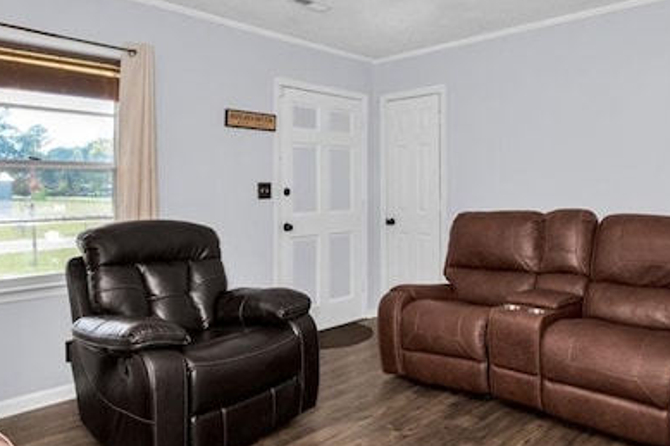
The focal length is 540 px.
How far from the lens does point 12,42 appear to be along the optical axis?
3.15 metres

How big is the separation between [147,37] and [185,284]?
1715 millimetres

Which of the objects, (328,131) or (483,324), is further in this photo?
(328,131)

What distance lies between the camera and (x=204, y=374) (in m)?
2.42

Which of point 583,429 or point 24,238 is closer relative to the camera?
point 583,429

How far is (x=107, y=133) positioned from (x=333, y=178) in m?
1.91

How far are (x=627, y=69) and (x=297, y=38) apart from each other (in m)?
2.55

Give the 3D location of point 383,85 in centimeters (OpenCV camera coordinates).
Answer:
(47, -131, 508)

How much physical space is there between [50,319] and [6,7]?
69.6 inches

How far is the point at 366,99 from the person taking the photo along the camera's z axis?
5089 millimetres

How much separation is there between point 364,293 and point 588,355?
2.74 metres

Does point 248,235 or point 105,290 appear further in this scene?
point 248,235

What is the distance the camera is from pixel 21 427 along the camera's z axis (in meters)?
3.06

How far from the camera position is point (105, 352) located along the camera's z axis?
8.19 feet

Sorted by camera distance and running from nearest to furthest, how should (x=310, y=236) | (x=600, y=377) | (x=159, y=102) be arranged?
(x=600, y=377) < (x=159, y=102) < (x=310, y=236)

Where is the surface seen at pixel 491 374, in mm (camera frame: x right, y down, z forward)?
(881, 840, 3019)

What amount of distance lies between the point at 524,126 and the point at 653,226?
139 centimetres

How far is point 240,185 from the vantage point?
13.7ft

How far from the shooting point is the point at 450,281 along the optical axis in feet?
12.3

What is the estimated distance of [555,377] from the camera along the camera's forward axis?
272 cm

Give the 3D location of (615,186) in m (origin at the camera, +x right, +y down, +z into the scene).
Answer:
(1.92, -0.25, 3.54)

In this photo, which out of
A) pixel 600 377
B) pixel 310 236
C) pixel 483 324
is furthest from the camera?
pixel 310 236

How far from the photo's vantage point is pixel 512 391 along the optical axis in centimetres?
293
